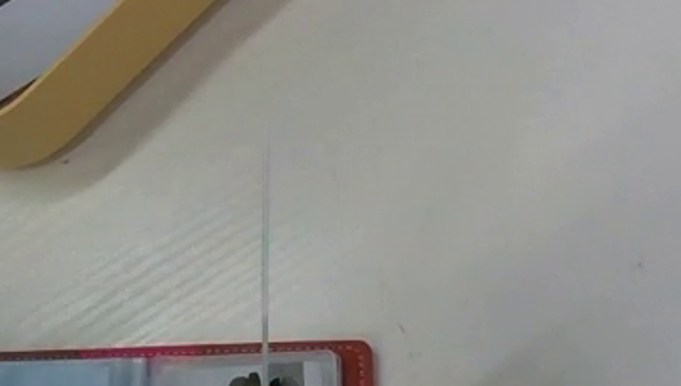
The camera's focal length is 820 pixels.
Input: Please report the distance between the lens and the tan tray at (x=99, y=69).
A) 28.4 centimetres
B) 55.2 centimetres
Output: A) 28.4 centimetres
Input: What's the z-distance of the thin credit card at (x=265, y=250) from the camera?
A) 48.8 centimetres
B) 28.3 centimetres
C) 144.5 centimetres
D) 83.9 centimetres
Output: B) 28.3 centimetres
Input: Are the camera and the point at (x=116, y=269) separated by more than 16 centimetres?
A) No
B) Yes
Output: B) Yes
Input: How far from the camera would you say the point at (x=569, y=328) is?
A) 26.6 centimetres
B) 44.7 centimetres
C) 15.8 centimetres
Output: A) 26.6 centimetres
